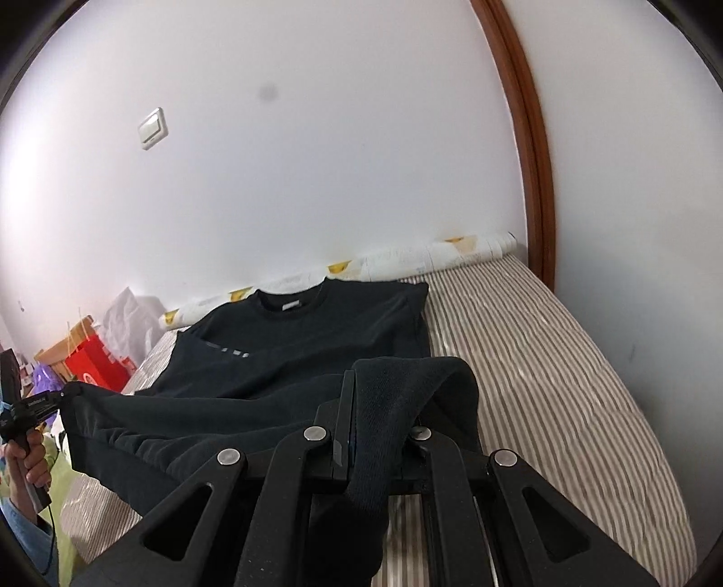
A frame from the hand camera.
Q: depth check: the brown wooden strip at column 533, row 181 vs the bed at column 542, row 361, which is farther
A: The brown wooden strip, I'd say.
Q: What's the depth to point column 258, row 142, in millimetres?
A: Estimated at 467 mm.
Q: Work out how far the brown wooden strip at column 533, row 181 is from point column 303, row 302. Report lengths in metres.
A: 0.538 m or so.
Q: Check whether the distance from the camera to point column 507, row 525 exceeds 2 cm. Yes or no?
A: yes
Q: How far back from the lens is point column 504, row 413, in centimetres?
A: 24.9 cm or so.
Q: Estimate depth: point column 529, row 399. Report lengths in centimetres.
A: Around 25.1 cm.
